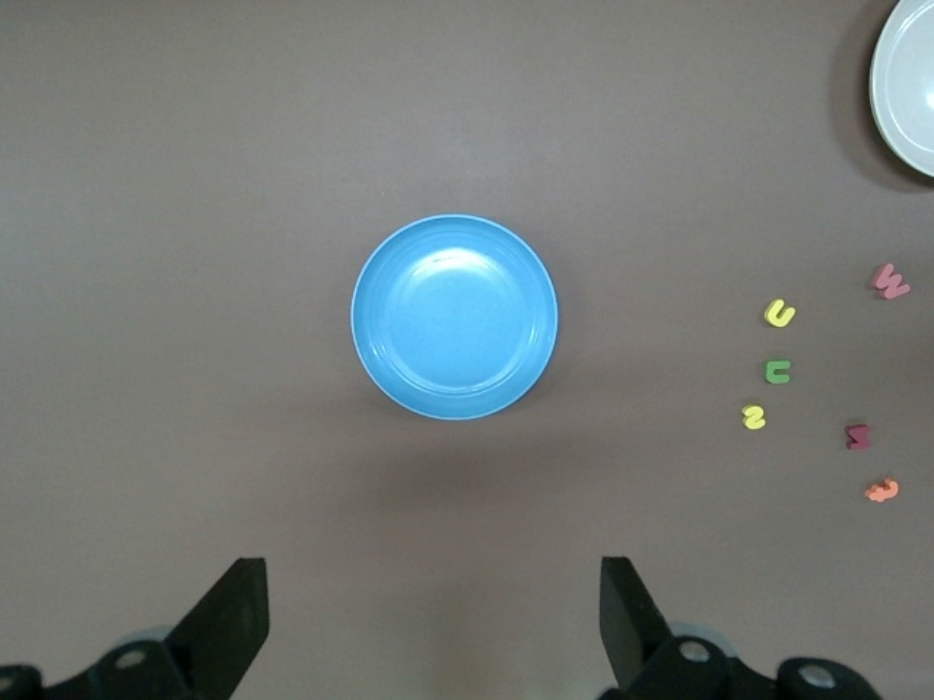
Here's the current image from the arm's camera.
Q1. How much is the width of the blue plate at [456, 305], in cm?
A1. 19.6

Q2. Along the viewing direction, how far away is the blue plate at [456, 305], in cm?
A2. 55.9

